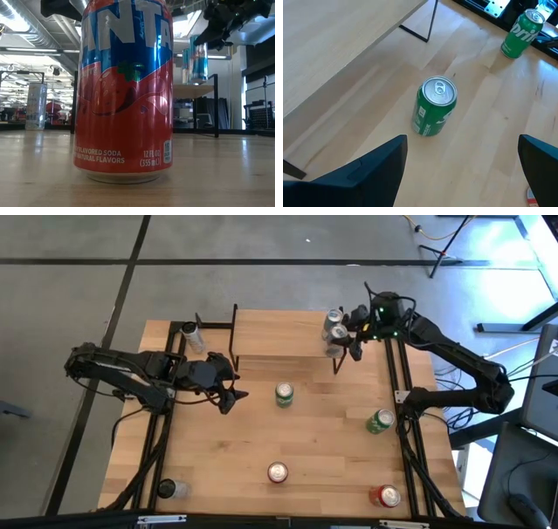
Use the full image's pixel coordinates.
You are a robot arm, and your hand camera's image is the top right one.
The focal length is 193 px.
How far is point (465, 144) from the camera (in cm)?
40.0
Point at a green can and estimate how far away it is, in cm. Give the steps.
Location: (433, 107)
Opposite edges: (416, 97), (450, 114)
Size in pixels = √((450 - 416)² + (114 - 97)²) = 38 px
Real size ≈ 5.8 cm
Depth = focal length × real size / size in pixels = 193 × 5.8 / 38 = 29.5 cm
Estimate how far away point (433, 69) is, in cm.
47.1
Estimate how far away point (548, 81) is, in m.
0.553
